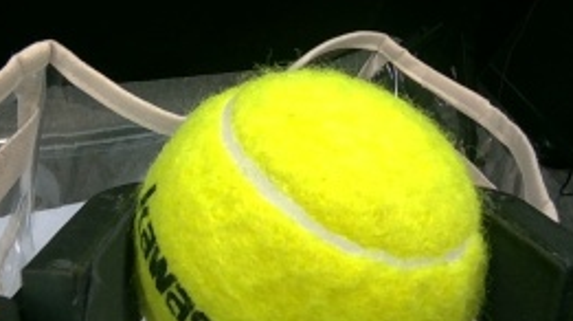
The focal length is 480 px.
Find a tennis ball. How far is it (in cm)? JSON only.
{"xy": [310, 253], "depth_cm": 6.6}
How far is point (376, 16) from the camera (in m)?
1.297
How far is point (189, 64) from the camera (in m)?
1.248
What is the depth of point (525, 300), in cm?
7.7
